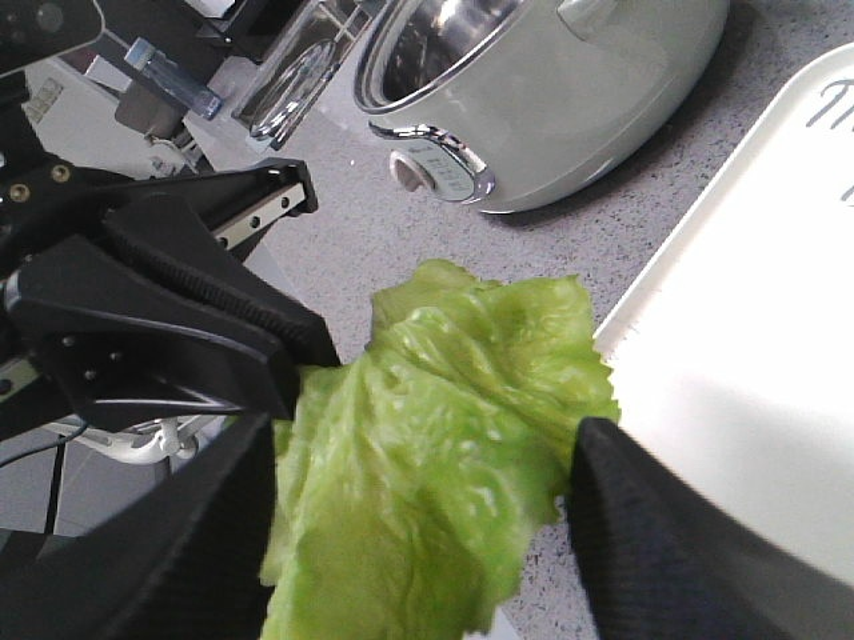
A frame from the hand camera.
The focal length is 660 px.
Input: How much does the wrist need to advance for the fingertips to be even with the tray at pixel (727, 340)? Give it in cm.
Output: 18.3 cm
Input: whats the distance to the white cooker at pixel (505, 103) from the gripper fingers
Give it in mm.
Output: 298 mm
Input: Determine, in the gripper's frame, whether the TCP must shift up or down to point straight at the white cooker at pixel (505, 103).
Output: Up
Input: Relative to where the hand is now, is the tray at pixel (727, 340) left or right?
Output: Right
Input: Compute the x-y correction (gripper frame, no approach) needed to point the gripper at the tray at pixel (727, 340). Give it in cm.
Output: 14.5 cm to the right and 6.0 cm down
